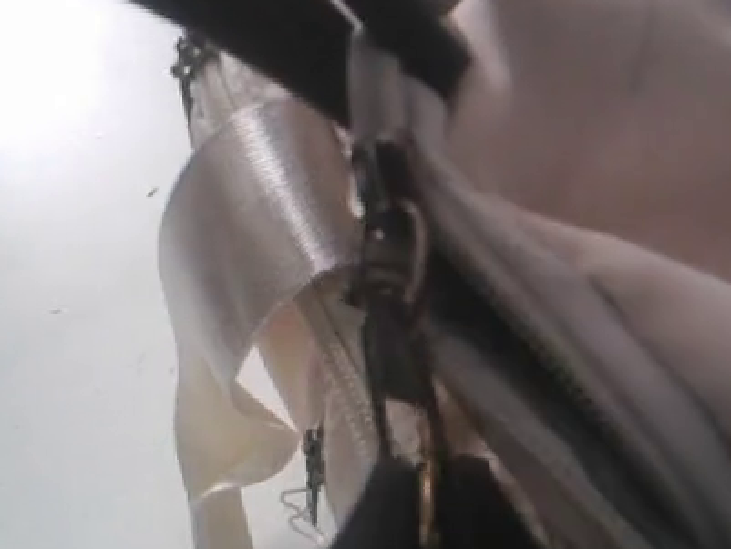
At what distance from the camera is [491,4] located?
13.4 centimetres

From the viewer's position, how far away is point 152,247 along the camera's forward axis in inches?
13.63

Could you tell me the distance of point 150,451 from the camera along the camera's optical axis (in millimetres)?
295

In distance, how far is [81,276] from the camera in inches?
13.39

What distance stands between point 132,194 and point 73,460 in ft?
0.374

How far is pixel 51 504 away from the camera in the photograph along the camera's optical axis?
28.7 cm

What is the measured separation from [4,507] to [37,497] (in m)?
0.010

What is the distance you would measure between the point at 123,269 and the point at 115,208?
0.101ft

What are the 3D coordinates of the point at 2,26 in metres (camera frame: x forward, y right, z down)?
(0.433, -0.168, -0.115)

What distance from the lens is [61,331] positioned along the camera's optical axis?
32.6cm

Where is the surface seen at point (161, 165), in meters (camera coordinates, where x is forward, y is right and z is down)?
(0.372, -0.083, -0.044)

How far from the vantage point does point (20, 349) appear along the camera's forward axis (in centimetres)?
32.2

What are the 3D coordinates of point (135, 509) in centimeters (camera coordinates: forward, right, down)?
(28.4, -7.1, 7.3)

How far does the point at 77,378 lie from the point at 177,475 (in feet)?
0.177

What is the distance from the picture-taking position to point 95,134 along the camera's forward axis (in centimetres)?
38.5

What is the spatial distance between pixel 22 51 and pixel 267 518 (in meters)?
0.262

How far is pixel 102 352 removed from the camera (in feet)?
1.047
